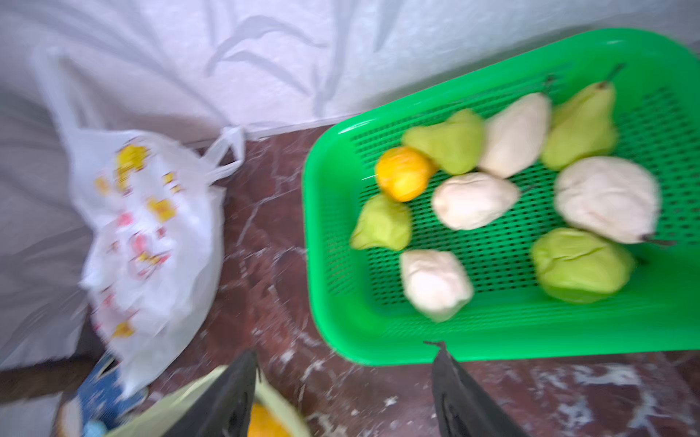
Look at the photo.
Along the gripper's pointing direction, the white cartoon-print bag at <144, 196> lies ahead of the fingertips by 27 cm.
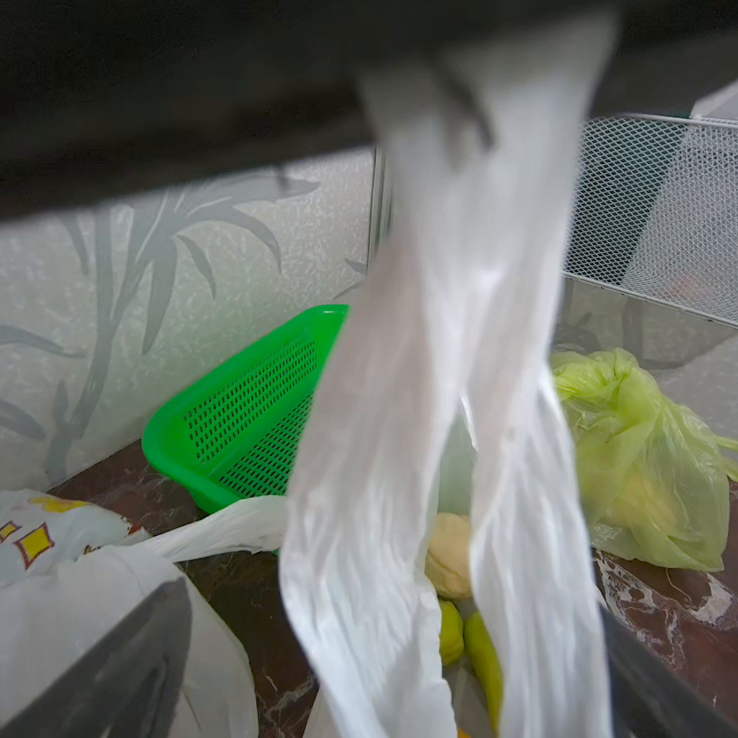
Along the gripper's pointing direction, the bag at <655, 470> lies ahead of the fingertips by 26 cm.
